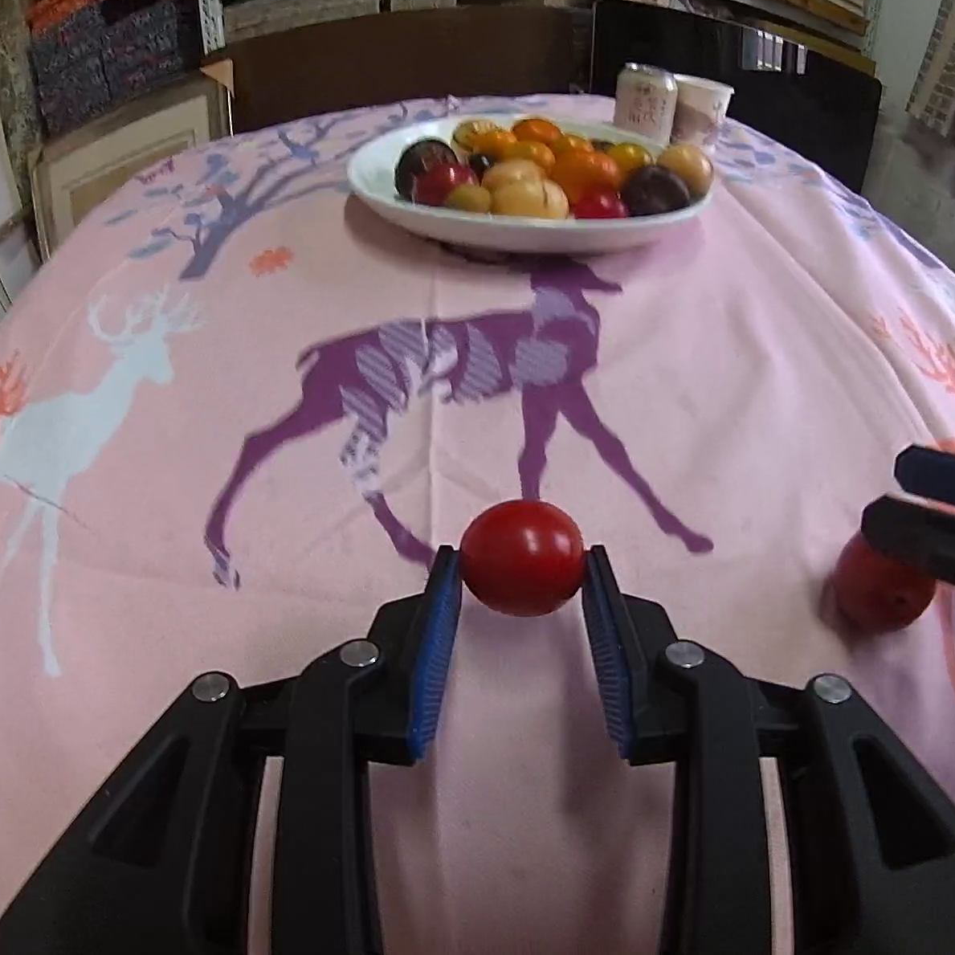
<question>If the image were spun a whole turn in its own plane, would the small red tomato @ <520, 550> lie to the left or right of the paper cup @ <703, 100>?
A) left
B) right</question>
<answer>A)</answer>
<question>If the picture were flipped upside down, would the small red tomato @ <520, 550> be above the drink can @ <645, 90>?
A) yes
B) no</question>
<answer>A)</answer>
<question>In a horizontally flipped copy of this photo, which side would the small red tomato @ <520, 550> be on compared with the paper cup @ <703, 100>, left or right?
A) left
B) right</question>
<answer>B)</answer>
